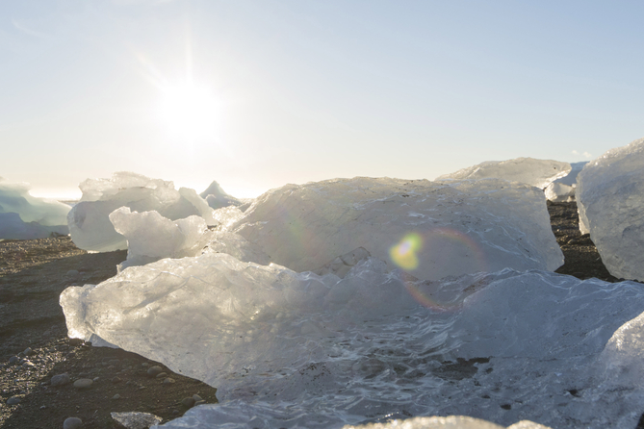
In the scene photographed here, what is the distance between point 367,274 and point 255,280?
74 centimetres

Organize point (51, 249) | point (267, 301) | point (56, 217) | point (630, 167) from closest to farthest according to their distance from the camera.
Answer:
point (267, 301) → point (630, 167) → point (51, 249) → point (56, 217)

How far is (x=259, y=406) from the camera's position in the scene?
2.07 metres

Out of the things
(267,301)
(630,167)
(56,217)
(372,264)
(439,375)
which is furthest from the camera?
(56,217)

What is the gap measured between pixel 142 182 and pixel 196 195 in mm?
975

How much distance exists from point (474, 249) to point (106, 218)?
5320 mm

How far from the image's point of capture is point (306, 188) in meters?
4.52

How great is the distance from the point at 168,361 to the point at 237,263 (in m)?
0.77

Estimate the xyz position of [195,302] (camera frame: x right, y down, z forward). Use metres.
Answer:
(-0.69, 0.48, 2.70)

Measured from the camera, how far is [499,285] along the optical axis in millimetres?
2857

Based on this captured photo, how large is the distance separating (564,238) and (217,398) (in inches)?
180

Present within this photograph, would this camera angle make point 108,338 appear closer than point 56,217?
Yes

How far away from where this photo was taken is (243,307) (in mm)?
2752

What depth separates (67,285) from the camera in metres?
4.64

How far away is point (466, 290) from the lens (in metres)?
3.15

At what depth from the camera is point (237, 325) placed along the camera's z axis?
8.70ft

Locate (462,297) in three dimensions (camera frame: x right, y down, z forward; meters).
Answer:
(0.83, 0.49, 3.04)

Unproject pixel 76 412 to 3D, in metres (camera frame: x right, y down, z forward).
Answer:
(-1.11, 0.89, 2.22)

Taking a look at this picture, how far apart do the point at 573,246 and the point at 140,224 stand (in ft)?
14.7

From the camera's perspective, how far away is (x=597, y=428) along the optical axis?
1729mm

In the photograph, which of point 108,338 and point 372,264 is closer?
point 108,338

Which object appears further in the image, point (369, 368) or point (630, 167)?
point (630, 167)

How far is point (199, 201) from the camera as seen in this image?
8.16 meters
